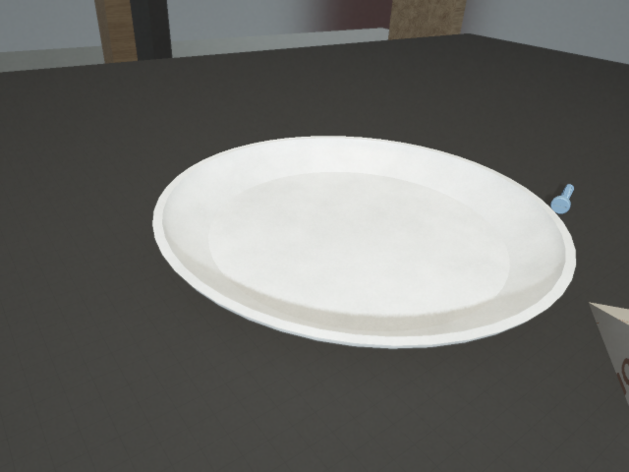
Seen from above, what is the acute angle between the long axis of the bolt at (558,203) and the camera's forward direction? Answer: 32°.
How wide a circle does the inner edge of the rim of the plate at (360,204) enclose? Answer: 20.8 cm.
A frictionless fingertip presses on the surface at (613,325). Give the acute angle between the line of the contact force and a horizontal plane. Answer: 0°.
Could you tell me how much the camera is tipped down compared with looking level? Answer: 31°.
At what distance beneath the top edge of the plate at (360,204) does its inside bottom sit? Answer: 1.7 cm.
